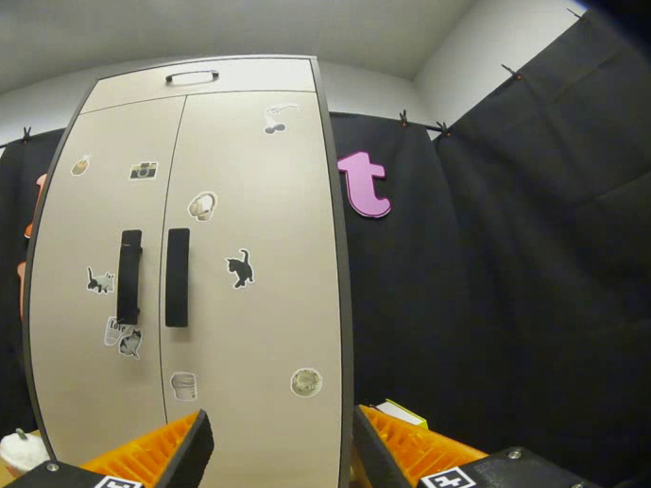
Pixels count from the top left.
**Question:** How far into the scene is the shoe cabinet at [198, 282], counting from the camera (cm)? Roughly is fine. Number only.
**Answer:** 39

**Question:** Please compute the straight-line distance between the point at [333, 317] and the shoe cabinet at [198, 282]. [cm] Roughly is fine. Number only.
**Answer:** 20

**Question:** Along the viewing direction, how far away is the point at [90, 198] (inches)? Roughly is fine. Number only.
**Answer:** 15

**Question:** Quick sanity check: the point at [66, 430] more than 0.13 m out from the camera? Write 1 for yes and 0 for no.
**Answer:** 1

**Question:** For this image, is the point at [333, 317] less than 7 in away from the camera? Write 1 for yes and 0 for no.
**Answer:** 0

